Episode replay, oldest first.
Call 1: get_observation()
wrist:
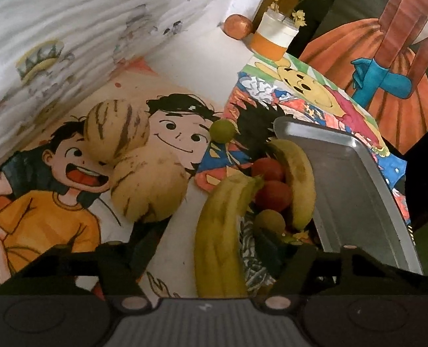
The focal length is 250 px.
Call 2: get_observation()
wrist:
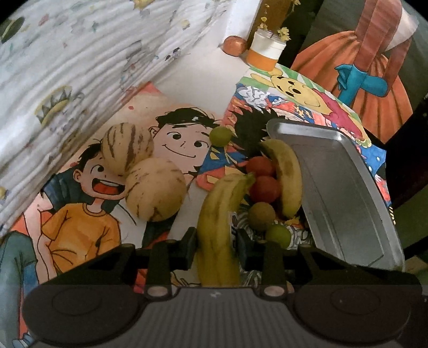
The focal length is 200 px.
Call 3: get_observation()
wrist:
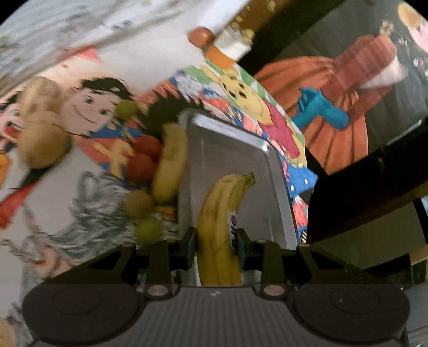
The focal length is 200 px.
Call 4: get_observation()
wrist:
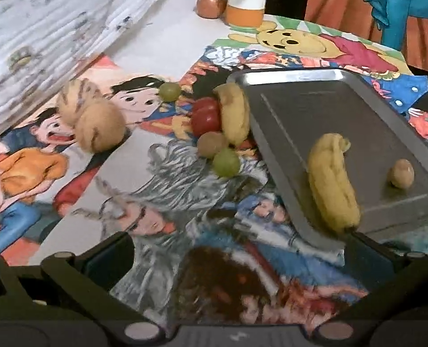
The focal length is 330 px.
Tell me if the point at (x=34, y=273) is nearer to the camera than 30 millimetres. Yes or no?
No
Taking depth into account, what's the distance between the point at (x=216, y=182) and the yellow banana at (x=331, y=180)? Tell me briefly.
Estimated: 101 millimetres.
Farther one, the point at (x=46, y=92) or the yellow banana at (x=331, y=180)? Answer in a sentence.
It would be the point at (x=46, y=92).
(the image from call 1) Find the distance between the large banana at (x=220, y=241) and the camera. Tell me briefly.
148 millimetres or so.
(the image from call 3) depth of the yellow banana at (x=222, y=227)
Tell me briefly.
Roughly 138 millimetres from the viewpoint.
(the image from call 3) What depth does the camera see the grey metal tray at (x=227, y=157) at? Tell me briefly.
Maybe 303 millimetres.
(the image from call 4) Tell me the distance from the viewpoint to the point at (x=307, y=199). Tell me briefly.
About 284 millimetres from the camera.
